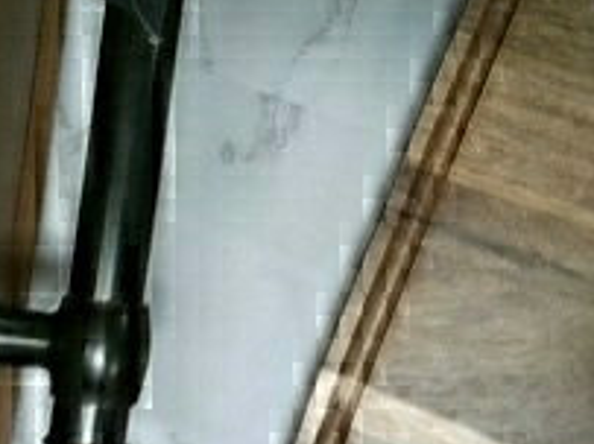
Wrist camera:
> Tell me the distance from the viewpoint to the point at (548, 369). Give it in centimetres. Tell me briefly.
Estimated at 30 centimetres.
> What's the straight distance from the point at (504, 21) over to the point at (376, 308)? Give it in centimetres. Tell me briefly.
Best guess: 10 centimetres.
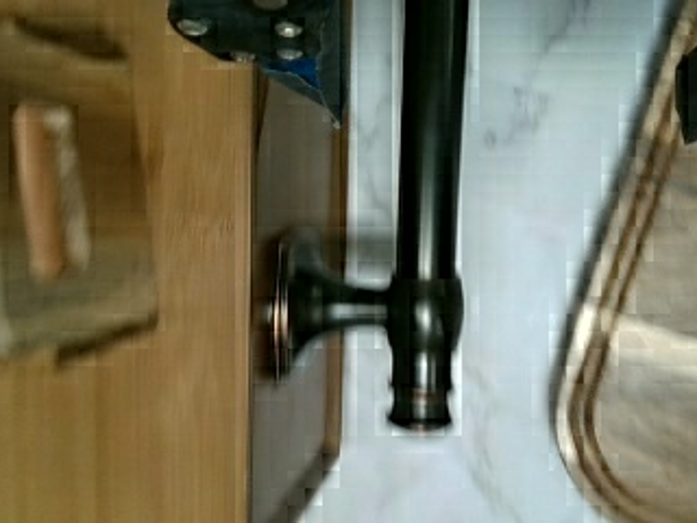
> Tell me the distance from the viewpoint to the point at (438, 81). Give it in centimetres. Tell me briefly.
Estimated at 22 centimetres.
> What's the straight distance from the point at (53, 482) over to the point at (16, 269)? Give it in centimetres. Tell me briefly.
Best guess: 10 centimetres.
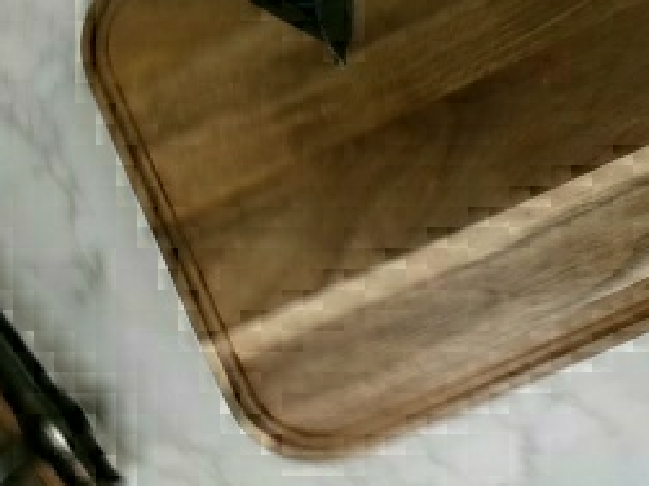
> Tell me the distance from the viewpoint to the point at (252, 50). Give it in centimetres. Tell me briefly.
Estimated at 46 centimetres.
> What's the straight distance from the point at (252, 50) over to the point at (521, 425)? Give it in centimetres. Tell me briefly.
Best guess: 26 centimetres.
